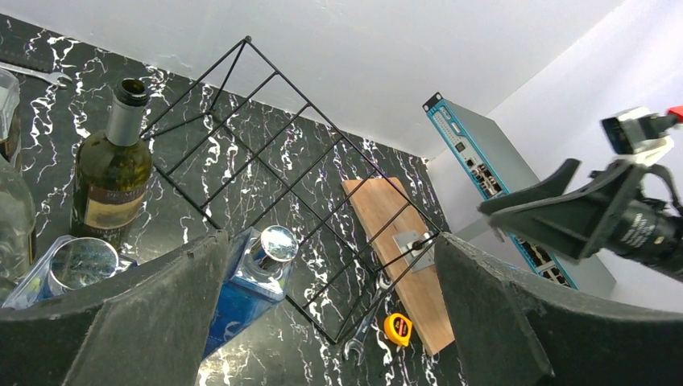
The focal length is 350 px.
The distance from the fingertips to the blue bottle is 145 mm.
